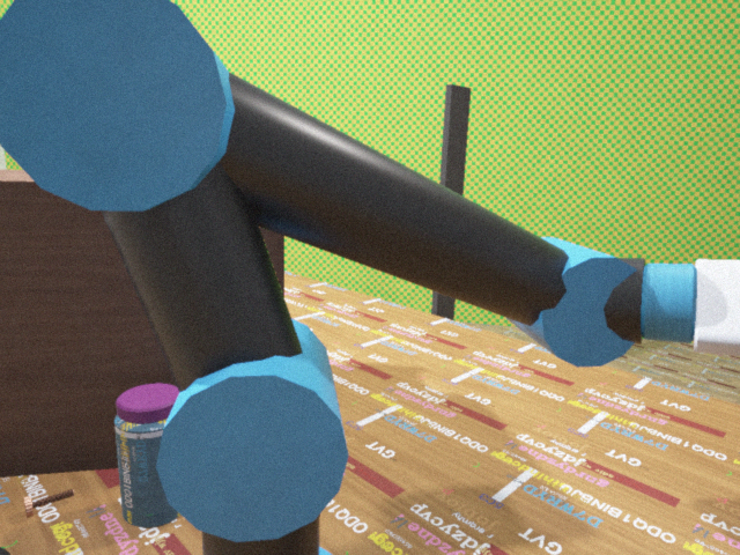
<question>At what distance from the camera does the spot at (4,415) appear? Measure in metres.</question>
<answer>0.546 meters.</answer>
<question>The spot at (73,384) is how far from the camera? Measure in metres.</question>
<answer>0.553 meters.</answer>
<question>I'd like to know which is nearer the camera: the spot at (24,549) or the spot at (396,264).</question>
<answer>The spot at (396,264).</answer>
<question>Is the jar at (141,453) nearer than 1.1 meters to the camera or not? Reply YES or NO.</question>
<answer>YES.</answer>
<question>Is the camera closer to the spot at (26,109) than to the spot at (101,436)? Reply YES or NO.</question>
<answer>YES.</answer>
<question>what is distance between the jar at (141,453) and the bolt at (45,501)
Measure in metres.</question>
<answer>0.133 meters.</answer>
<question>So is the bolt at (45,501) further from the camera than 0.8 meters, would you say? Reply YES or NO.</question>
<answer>NO.</answer>
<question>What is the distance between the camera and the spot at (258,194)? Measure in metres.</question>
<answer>0.303 meters.</answer>
